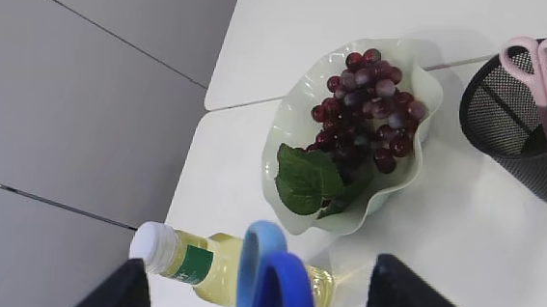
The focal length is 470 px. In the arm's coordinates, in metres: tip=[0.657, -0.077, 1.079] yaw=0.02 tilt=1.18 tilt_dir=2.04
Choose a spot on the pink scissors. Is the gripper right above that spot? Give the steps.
Pink scissors: pixel (546, 87)
Going straight down, the gripper lands: below the picture
Gap right in the picture ≈ 0.051 m
Gap up in the picture ≈ 0.160 m
Picture right, in the arm's axes = (cos(yaw), sin(yaw)) = (cos(0.02), sin(0.02)) = (1.000, 0.020)
Picture up, in the arm's axes = (-sin(yaw), cos(yaw)) = (-0.020, 1.000)
Move = gap right × picture right + gap up × picture up = 0.051 × (1.000, 0.020) + 0.160 × (-0.020, 1.000) = (0.048, 0.161) m
Goal = tip + move = (0.657, -0.077) + (0.048, 0.161) = (0.705, 0.084) m
Length of the move = √(0.048² + 0.161²) = 0.168 m
Lined up (within 0.02 m)? 0.168 ≥ 0.02, so no
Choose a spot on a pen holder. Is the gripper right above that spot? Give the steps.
Pen holder: pixel (500, 120)
Going straight down, the gripper lands: below the picture
Gap right in the picture ≈ 0.012 m
Gap up in the picture ≈ 0.175 m
Picture right, in the arm's axes = (cos(yaw), sin(yaw)) = (cos(0.02), sin(0.02)) = (1.000, 0.020)
Picture up, in the arm's axes = (-sin(yaw), cos(yaw)) = (-0.020, 1.000)
Move = gap right × picture right + gap up × picture up = 0.012 × (1.000, 0.020) + 0.175 × (-0.020, 1.000) = (0.009, 0.175) m
Goal = tip + move = (0.657, -0.077) + (0.009, 0.175) = (0.666, 0.098) m
Length of the move = √(0.009² + 0.175²) = 0.175 m
Lined up (within 0.02 m)? 0.175 ≥ 0.02, so no
